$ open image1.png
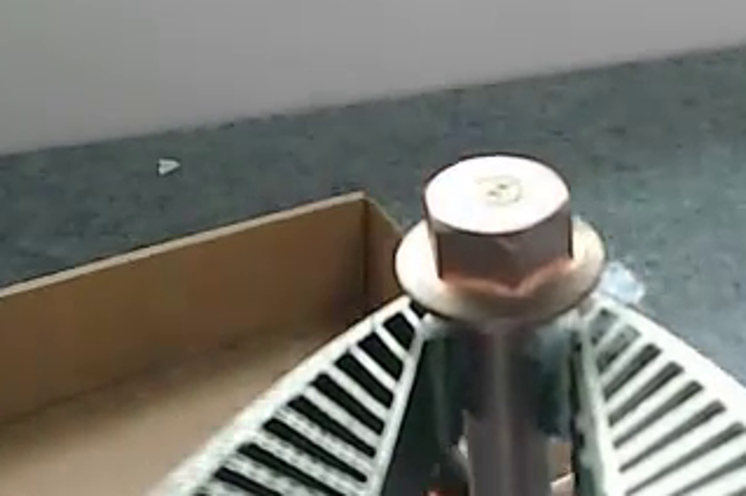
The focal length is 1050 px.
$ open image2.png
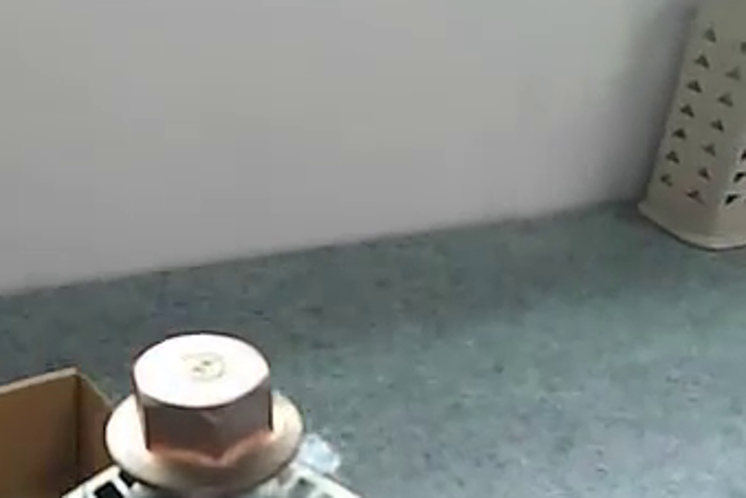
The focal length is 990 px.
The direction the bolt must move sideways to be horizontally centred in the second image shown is right.
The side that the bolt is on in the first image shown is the right.
